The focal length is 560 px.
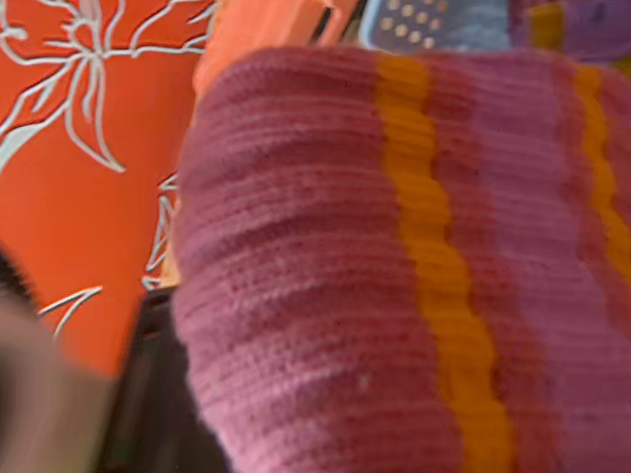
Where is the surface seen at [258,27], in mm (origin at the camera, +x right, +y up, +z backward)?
(-60, 210, -570)

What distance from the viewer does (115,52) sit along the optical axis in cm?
75.7

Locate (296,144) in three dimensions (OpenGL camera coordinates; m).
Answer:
(-0.003, 0.013, -0.081)

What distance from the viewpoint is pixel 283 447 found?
74 mm

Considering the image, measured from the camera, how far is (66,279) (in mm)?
796

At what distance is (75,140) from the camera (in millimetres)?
755

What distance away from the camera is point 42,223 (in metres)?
0.759

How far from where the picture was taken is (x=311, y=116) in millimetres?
82

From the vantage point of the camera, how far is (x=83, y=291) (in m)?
0.817

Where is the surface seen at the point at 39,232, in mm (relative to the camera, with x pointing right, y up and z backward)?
(-372, 10, -758)

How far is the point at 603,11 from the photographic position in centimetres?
32.7

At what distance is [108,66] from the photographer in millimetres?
756
